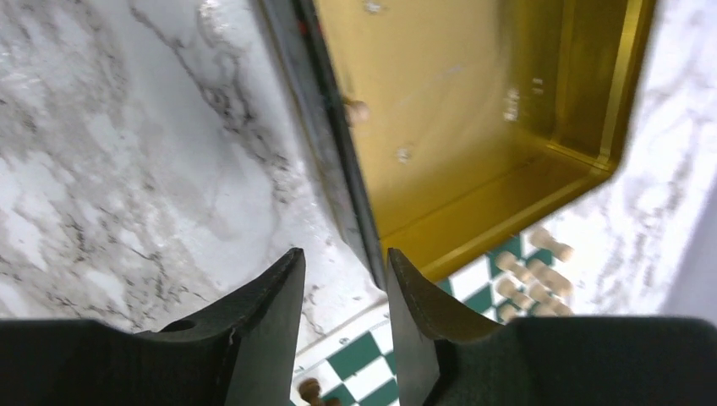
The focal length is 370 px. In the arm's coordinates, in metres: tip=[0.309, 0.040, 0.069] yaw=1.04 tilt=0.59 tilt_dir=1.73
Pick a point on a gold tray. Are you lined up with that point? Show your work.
Gold tray: at (494, 80)
Where the gripper would land: (297, 196)
Gap right in the image ≈ 0.122 m
Gap up in the image ≈ 0.051 m
Image right, in the arm's axes = (cos(yaw), sin(yaw)) = (cos(1.04), sin(1.04)) = (0.506, 0.862)
Image up, in the arm's axes = (-sin(yaw), cos(yaw)) = (-0.862, 0.506)
Move = gap right · image right + gap up · image up = 0.122 · (0.506, 0.862) + 0.051 · (-0.862, 0.506) = (0.018, 0.131) m
New position = tip + move = (0.309, 0.040) + (0.018, 0.131) = (0.327, 0.171) m
Length of the move = √(0.018² + 0.131²) = 0.132 m
Lined up (within 0.02 m)? 0.132 ≥ 0.02, so no
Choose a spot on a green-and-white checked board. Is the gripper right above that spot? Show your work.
Green-and-white checked board: at (349, 361)
Where the gripper would land: (297, 196)
Gap right in the image ≈ 0.028 m
Gap up in the image ≈ -0.147 m
Image right, in the arm's axes = (cos(yaw), sin(yaw)) = (cos(1.04), sin(1.04)) = (0.506, 0.862)
Image up, in the arm's axes = (-sin(yaw), cos(yaw)) = (-0.862, 0.506)
Move = gap right · image right + gap up · image up = 0.028 · (0.506, 0.862) + (-0.147) · (-0.862, 0.506) = (0.141, -0.050) m
New position = tip + move = (0.309, 0.040) + (0.141, -0.050) = (0.450, -0.010) m
Length of the move = √(0.141² + (-0.050)²) = 0.150 m
Lined up (within 0.02 m)? 0.150 ≥ 0.02, so no
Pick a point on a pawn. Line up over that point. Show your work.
Pawn: at (541, 238)
Where the gripper would land: (297, 196)
Gap right in the image ≈ 0.211 m
Gap up in the image ≈ -0.087 m
Image right, in the arm's axes = (cos(yaw), sin(yaw)) = (cos(1.04), sin(1.04)) = (0.506, 0.862)
Image up, in the arm's axes = (-sin(yaw), cos(yaw)) = (-0.862, 0.506)
Move = gap right · image right + gap up · image up = 0.211 · (0.506, 0.862) + (-0.087) · (-0.862, 0.506) = (0.182, 0.138) m
New position = tip + move = (0.309, 0.040) + (0.182, 0.138) = (0.491, 0.178) m
Length of the move = √(0.182² + 0.138²) = 0.228 m
Already lined up (within 0.02 m)? 0.228 ≥ 0.02, so no
